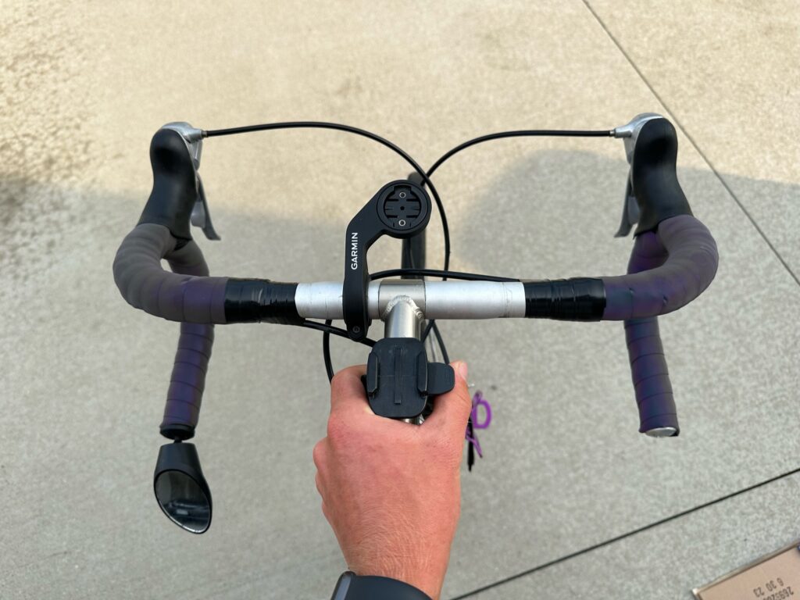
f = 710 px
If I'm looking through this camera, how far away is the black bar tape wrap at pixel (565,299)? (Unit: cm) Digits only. 44.6
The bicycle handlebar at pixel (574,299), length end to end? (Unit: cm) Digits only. 39.3
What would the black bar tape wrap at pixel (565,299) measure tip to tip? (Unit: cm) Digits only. 5.0
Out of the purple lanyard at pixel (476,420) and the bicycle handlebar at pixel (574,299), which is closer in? bicycle handlebar
